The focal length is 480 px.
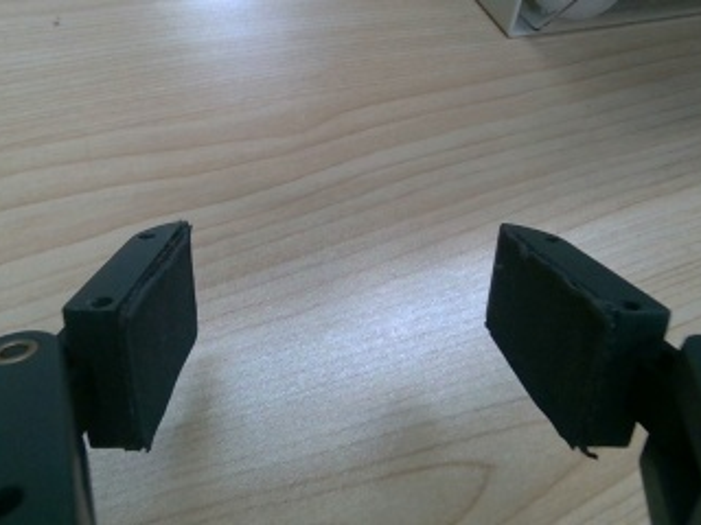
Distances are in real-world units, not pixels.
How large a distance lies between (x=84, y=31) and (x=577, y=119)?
203 mm

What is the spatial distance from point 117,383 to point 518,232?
8.1 centimetres

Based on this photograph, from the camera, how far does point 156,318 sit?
80 millimetres

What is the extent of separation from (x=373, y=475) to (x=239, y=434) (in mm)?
34

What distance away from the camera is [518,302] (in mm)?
99

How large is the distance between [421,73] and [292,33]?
58mm

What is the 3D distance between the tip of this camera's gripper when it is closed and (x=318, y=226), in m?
0.045

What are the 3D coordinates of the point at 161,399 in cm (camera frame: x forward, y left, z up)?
(8.2, 3.4, -2.4)

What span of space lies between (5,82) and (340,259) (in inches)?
5.53

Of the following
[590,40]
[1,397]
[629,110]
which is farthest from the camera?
[590,40]

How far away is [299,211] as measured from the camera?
0.504 ft

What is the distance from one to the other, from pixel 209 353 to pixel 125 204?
5.8 cm

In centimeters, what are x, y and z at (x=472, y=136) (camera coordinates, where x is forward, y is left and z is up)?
(18.5, -4.6, 4.8)

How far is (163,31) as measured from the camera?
0.191 m

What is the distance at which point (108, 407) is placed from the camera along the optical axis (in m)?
0.071

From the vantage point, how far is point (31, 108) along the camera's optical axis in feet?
0.521

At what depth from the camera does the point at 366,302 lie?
14.0cm

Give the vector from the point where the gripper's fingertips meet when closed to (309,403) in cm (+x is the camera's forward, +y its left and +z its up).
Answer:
(1.4, 0.7, -4.1)

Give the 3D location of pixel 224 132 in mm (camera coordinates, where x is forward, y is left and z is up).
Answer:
(167, 45, 47)

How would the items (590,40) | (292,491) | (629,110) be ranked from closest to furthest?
(292,491)
(629,110)
(590,40)

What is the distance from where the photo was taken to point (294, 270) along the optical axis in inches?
5.57

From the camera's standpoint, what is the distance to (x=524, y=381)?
97 millimetres

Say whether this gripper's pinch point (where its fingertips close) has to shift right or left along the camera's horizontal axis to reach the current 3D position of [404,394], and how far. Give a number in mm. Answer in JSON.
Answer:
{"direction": "right", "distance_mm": 18}

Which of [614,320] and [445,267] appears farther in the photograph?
[445,267]

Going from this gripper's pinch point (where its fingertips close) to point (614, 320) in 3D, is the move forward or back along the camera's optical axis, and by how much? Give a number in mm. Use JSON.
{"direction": "back", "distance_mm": 33}

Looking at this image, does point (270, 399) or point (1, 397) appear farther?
point (270, 399)
